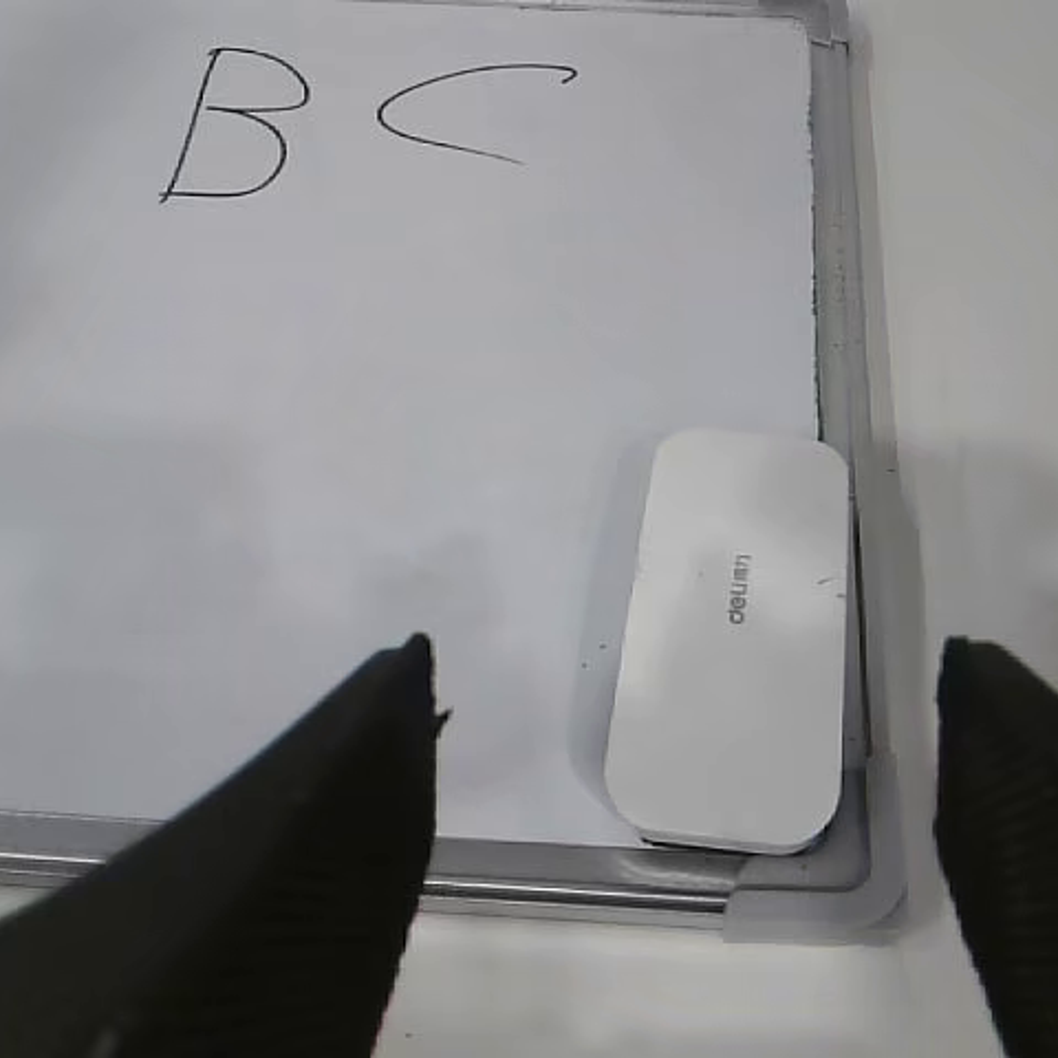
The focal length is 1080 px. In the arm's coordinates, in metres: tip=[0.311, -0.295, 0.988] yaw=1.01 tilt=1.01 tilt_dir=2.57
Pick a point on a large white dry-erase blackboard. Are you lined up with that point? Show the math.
Large white dry-erase blackboard: pixel (847, 331)
Where the gripper would land if it went straight down: (655, 996)
Offset right in the image ≈ 0.075 m
Offset up in the image ≈ 0.234 m
Image right, in the arm's axes = (cos(yaw), sin(yaw)) = (cos(1.01), sin(1.01)) = (0.532, 0.847)
Image up, in the arm's axes = (-sin(yaw), cos(yaw)) = (-0.847, 0.532)
Move = offset right · image right + offset up · image up = 0.075 · (0.532, 0.847) + 0.234 · (-0.847, 0.532) = (-0.158, 0.188) m
Goal = tip + move = (0.311, -0.295) + (-0.158, 0.188) = (0.153, -0.107) m
Distance to move = √((-0.158)² + 0.188²) = 0.246 m
Lined up (within 0.02 m)? 0.246 ≥ 0.02, so no
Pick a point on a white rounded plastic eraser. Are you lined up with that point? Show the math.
White rounded plastic eraser: pixel (730, 640)
Where the gripper would land if it went straight down: (655, 996)
Offset right in the image ≈ 0.020 m
Offset up in the image ≈ 0.082 m
Image right, in the arm's axes = (cos(yaw), sin(yaw)) = (cos(1.01), sin(1.01)) = (0.532, 0.847)
Image up, in the arm's axes = (-sin(yaw), cos(yaw)) = (-0.847, 0.532)
Move = offset right · image right + offset up · image up = 0.020 · (0.532, 0.847) + 0.082 · (-0.847, 0.532) = (-0.059, 0.061) m
Goal = tip + move = (0.311, -0.295) + (-0.059, 0.061) = (0.252, -0.234) m
Distance to move = √((-0.059)² + 0.061²) = 0.085 m
Lined up (within 0.02 m)? 0.085 ≥ 0.02, so no
